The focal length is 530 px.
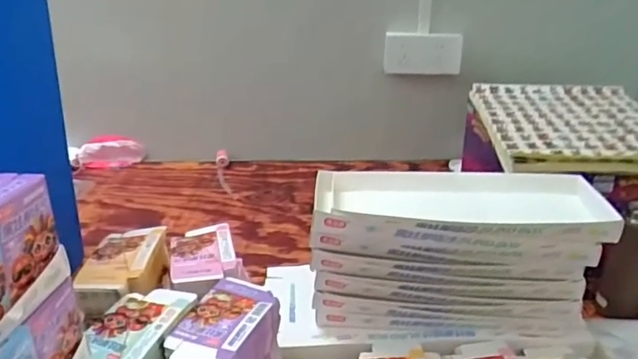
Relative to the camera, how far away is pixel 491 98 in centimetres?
107.4

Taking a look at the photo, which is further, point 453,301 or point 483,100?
point 483,100

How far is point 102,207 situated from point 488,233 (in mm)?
849

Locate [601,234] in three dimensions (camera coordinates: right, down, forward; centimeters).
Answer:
(31.8, 6.2, 60.0)

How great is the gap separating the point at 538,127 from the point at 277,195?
0.553 metres

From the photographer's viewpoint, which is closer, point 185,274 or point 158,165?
point 185,274

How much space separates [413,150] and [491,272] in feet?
2.275

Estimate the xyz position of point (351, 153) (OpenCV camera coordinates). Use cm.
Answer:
(8.2, -6.6, 134.7)

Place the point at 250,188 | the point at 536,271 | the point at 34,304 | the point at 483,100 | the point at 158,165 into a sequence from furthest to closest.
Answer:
the point at 158,165
the point at 250,188
the point at 483,100
the point at 536,271
the point at 34,304

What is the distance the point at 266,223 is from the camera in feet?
3.556

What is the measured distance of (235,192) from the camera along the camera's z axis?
1.203m

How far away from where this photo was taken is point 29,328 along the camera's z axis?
38.7cm

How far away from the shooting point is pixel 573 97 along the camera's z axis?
3.479 feet

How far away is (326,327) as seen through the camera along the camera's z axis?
0.716 m

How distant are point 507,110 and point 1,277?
2.922ft

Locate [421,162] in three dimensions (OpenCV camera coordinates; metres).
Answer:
(0.256, -0.043, 1.323)

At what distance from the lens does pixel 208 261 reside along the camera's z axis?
689mm

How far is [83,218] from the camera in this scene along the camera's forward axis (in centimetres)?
108.7

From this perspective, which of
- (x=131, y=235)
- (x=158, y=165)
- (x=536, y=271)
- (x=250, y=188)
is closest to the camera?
(x=536, y=271)

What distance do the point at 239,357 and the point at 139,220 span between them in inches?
24.94

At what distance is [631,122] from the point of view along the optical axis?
0.920 meters

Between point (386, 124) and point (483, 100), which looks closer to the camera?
point (483, 100)

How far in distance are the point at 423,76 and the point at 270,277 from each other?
2.148 ft
